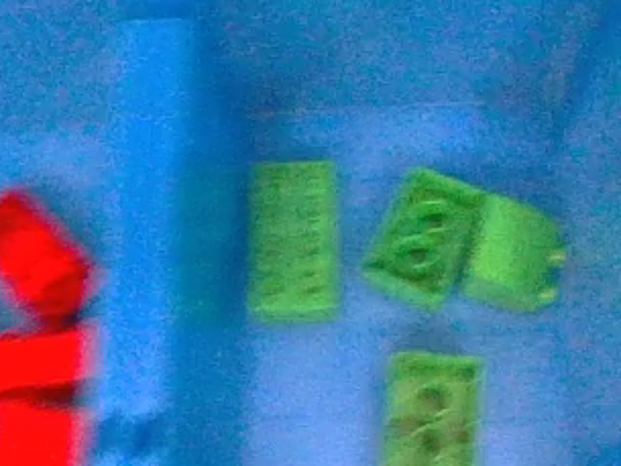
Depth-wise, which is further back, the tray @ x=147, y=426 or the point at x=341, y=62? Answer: The point at x=341, y=62.
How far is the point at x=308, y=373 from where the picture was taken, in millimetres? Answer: ~318 mm.
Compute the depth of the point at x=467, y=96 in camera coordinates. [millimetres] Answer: ~342 mm.
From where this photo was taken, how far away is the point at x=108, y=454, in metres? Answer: ~0.204 m.
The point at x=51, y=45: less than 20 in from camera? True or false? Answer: True.
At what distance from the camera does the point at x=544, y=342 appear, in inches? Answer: ~12.3 in.
